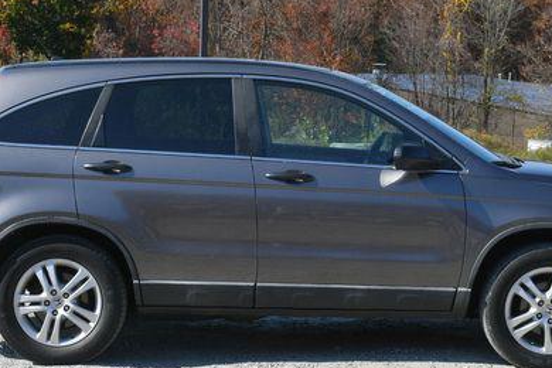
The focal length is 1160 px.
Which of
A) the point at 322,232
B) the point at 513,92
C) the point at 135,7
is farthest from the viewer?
the point at 135,7

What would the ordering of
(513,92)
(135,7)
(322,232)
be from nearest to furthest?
(322,232), (513,92), (135,7)

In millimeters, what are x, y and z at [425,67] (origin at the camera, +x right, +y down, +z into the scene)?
(4856, -3797, 37474)

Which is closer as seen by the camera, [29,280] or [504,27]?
[29,280]

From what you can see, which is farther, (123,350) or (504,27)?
(504,27)

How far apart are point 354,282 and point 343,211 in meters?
0.42

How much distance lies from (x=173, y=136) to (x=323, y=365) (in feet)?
5.29

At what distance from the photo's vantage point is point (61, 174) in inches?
264

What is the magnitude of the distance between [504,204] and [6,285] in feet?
9.54

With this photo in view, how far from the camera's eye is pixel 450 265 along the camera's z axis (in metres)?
6.71

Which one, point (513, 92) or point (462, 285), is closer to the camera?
point (462, 285)

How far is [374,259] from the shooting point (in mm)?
6689

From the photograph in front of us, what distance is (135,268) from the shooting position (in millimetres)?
6734

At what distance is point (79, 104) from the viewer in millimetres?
6891

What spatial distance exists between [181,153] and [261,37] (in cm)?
2985

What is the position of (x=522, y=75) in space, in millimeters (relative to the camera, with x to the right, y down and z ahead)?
(9293, -4073, 43311)

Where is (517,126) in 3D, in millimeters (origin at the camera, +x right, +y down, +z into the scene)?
(7685, -1825, 36701)

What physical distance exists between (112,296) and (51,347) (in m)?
0.47

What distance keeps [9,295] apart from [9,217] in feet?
1.47

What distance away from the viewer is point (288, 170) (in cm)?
671

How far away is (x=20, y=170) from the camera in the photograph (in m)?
6.72

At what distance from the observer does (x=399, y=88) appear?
3535cm

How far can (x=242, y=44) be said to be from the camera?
35.4 m
